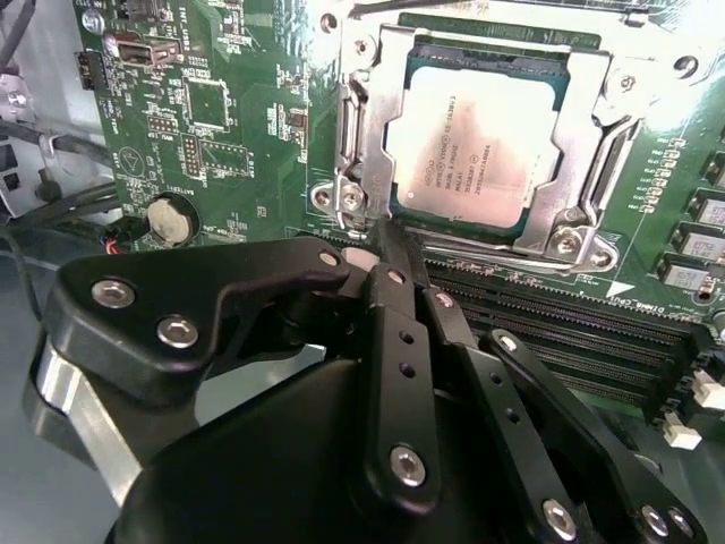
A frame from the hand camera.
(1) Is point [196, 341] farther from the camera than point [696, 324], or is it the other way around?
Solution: Point [696, 324].
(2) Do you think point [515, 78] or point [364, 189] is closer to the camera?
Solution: Point [515, 78].
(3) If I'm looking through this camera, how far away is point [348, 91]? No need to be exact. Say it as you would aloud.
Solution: One hundred thirty-five millimetres.
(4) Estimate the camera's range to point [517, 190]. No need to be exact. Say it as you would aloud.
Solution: One hundred thirty-three millimetres.
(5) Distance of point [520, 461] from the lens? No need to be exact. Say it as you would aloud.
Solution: Seventy-five millimetres.
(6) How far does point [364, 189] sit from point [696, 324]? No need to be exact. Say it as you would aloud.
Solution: One hundred sixteen millimetres.
